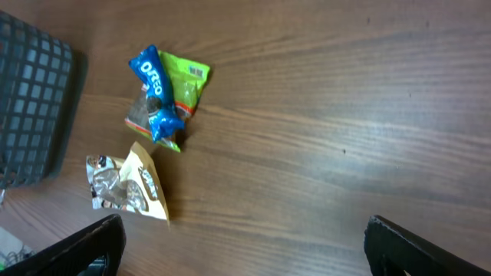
Operator: Which way should a virtual pan shift the view, right or left, so that the blue wrapper drifts toward the centre?
Robot: left
Operator: Which answer, left or right, is the mistaken side of the gripper where the blue wrapper sits in the camera view?
Robot: right
